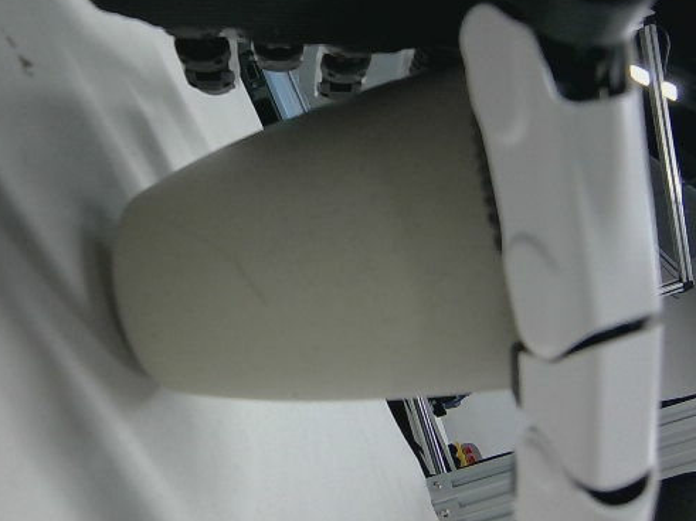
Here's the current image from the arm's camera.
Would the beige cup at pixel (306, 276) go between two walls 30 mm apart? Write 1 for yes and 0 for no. 0
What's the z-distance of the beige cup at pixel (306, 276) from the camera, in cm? Its depth is about 11.3 cm.
